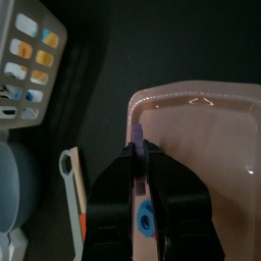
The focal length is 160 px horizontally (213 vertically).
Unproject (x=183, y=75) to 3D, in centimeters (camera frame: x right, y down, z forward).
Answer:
(5.9, -4.7, 17.7)

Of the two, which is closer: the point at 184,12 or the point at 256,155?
the point at 256,155

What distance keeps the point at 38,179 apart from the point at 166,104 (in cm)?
25.3

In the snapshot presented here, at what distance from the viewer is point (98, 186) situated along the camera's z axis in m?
0.080

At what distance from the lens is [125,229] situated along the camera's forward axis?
7.1cm

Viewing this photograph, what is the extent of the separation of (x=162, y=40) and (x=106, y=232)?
0.176 metres

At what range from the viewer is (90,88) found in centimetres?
25.5

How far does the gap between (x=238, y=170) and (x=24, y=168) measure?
308mm

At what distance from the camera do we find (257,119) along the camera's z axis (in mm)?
140

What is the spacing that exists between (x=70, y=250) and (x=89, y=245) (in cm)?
23.8

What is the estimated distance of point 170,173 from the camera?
0.288 ft

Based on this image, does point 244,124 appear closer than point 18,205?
Yes

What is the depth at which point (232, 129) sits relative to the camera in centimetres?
14.9

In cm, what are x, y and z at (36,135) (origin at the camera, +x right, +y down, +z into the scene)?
(-19.7, 0.6, 33.3)

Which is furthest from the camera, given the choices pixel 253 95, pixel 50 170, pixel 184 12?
pixel 50 170

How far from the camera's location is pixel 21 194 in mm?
257

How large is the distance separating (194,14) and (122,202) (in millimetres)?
174

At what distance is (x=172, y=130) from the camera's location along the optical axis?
179 millimetres

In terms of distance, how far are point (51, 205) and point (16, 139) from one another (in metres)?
0.173

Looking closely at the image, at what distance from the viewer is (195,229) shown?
6.9 centimetres

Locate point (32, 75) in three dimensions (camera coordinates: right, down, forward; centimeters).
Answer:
(-15.9, -6.9, 25.9)

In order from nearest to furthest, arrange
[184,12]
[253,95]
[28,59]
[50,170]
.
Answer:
[253,95] → [184,12] → [28,59] → [50,170]

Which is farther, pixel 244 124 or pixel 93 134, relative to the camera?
pixel 93 134
